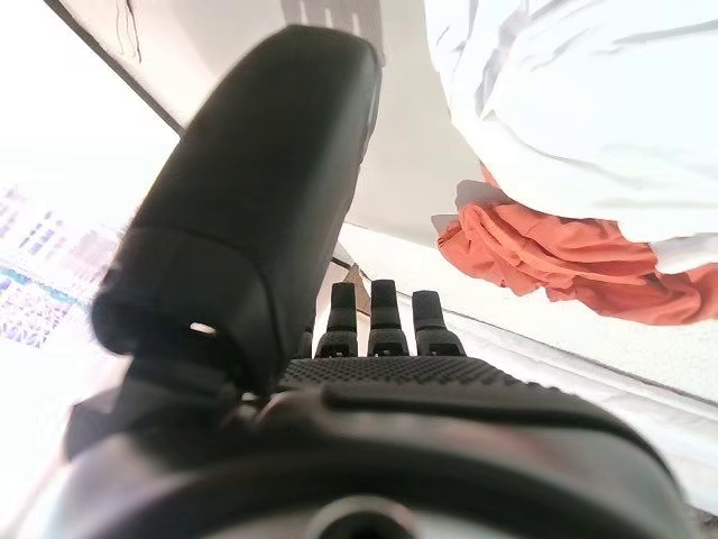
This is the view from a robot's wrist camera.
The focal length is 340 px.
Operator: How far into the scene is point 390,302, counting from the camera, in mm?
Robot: 184
